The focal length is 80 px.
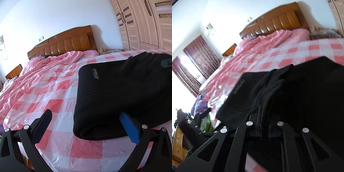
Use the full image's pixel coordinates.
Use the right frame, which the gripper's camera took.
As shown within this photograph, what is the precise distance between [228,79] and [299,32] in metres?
1.14

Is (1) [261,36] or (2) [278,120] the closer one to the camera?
(2) [278,120]

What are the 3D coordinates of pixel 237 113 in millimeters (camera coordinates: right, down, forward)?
(-54, 74, 205)

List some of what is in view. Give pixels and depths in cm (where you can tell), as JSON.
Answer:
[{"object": "wooden dresser", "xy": [178, 143]}, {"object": "pants", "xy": [309, 95], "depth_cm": 13.5}]

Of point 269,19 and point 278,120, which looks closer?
point 278,120

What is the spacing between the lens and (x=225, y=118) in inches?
8.28

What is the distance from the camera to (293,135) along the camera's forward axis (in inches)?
2.17

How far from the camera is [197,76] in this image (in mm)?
3218

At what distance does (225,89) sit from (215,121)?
234 millimetres

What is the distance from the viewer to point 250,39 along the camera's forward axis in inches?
61.77

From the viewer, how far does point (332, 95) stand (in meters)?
0.10

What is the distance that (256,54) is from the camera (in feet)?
2.08

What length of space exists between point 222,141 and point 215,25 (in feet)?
12.09

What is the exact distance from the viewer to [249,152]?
13.3 centimetres

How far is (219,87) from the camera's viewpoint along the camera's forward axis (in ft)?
1.88

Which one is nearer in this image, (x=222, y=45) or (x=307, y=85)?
(x=307, y=85)

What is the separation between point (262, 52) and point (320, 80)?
0.56 metres

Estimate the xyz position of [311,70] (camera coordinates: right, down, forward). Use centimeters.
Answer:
(13.1, -4.0, 16.5)
